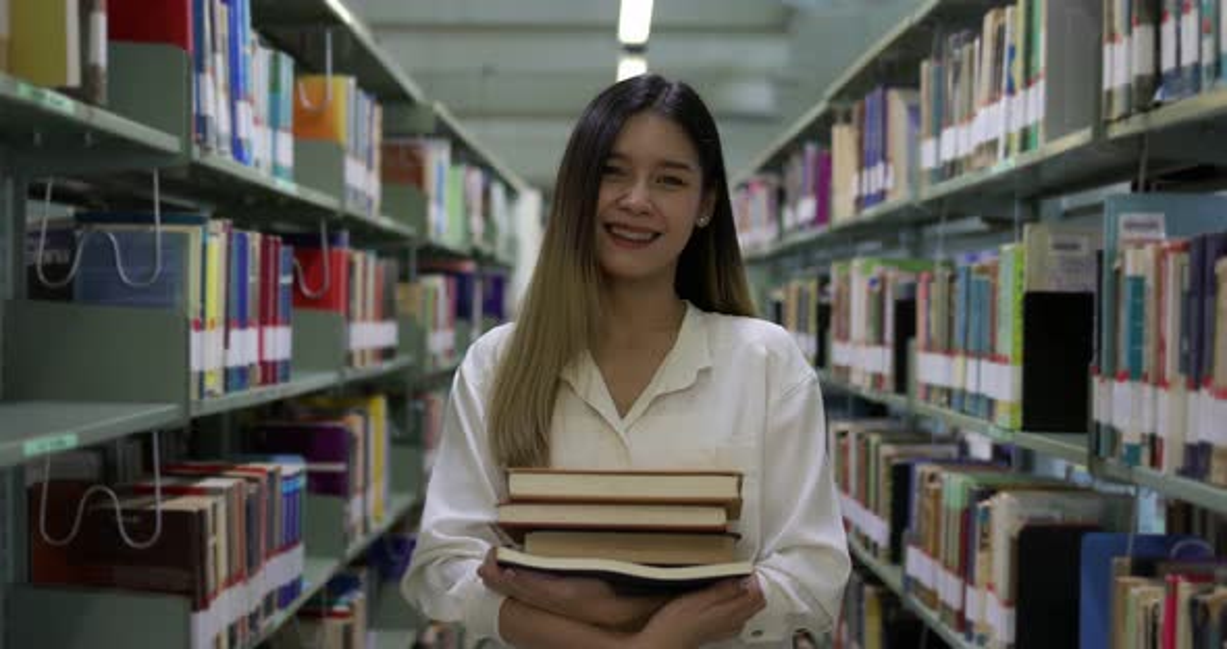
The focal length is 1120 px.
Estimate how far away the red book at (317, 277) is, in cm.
342.8
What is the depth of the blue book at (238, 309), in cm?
243.0
